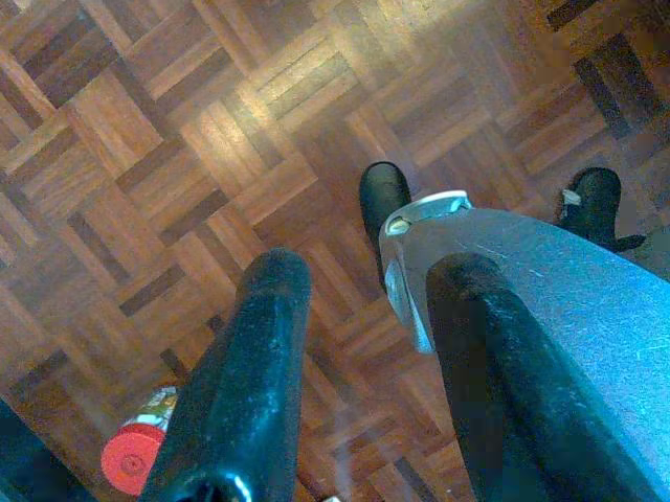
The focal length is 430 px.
**Distance of the parquet floor @ (157, 136) from the lens?
a: 37 centimeters
b: 60 centimeters**
b: 60 centimeters

**What's the distance from my viewpoint to the spot at pixel (36, 38)?
a: 21 centimeters
b: 95 centimeters
c: 58 centimeters
d: 35 centimeters**
c: 58 centimeters

**Can you tell how far the spot at pixel (195, 152) is from the camera?
a: 127 centimeters
b: 60 centimeters**
b: 60 centimeters

**What's the camera's distance to the spot at pixel (133, 430)?
a: 327 centimeters
b: 101 centimeters
c: 56 centimeters
d: 181 centimeters**
c: 56 centimeters

**How much further away from here is the spot at pixel (385, 185) than the spot at pixel (286, 268)?
a: 31 centimeters
b: 49 centimeters
c: 20 centimeters
d: 13 centimeters**
b: 49 centimeters

**What's the camera's distance to the spot at pixel (621, 129)?
a: 22 centimeters
b: 59 centimeters
c: 36 centimeters**
b: 59 centimeters

**depth from camera for the spot at pixel (652, 336)
a: 10 centimeters
b: 7 centimeters**
a: 10 centimeters

